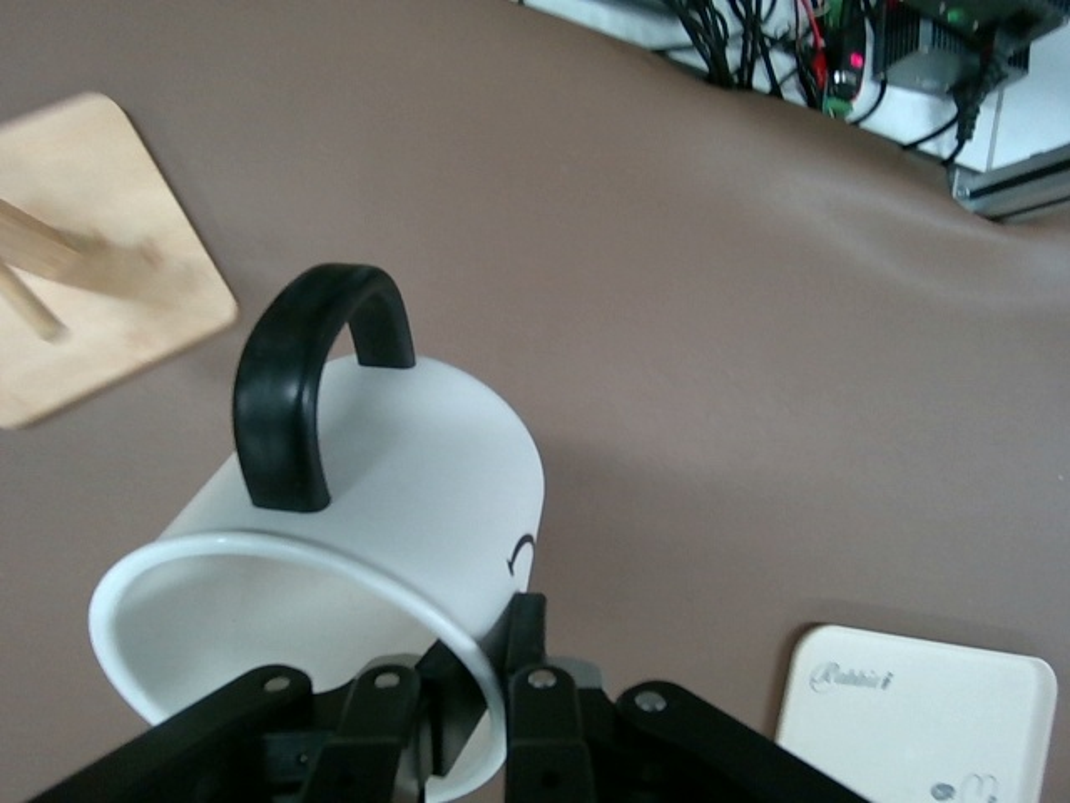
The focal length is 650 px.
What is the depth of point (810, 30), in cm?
55.3
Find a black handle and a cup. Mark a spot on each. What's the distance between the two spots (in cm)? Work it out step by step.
Black handle: pixel (280, 368), depth: about 11.6 cm
Cup: pixel (361, 531), depth: about 12.7 cm
Gap in the image plane: about 3.3 cm
Depth gap = 12.7 - 11.6 = 1.1 cm
Total distance = sqrt(gap in the image plane^2 + depth gap^2) = sqrt(3.3^2 + 1.1^2) = 3.5 cm
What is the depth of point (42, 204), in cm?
40.1
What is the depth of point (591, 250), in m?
0.508
